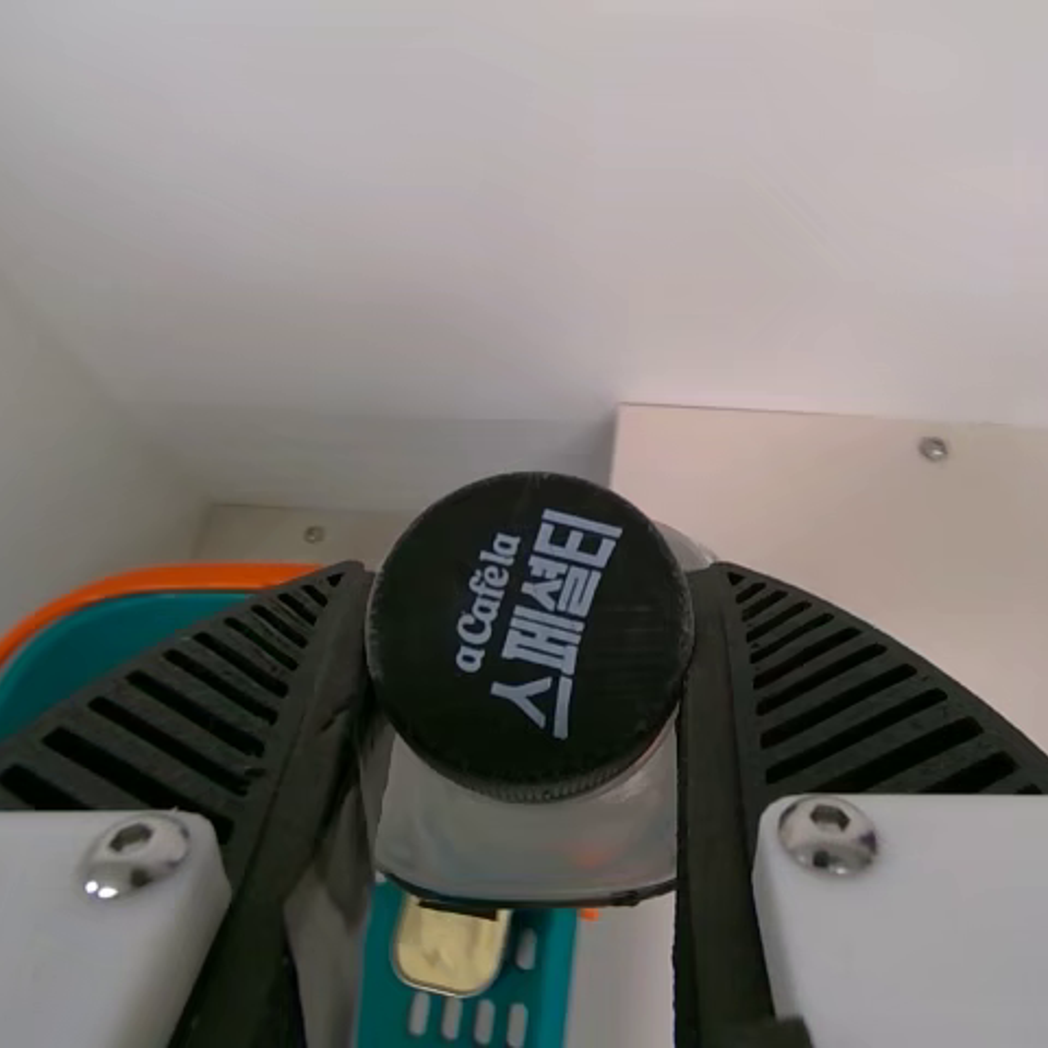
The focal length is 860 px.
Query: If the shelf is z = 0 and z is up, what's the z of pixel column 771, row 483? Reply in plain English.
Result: Relative to the shelf, the height of pixel column 771, row 483 is 0.0 cm.
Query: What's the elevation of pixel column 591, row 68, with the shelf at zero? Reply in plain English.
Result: Pixel column 591, row 68 is 20.0 cm above the shelf.
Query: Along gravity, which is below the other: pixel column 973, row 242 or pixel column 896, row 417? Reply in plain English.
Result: Of pixel column 973, row 242 and pixel column 896, row 417, pixel column 896, row 417 is lower.
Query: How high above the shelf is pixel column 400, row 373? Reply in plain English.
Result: Measured up from the shelf, pixel column 400, row 373 is at 2.2 cm.
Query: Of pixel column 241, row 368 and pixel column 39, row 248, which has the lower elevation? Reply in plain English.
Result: The one that's lower is pixel column 241, row 368.
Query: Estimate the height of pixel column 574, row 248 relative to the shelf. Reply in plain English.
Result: Measured up from the shelf, pixel column 574, row 248 is at 11.5 cm.
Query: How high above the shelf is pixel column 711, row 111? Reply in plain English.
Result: Relative to the shelf, the height of pixel column 711, row 111 is 18.3 cm.
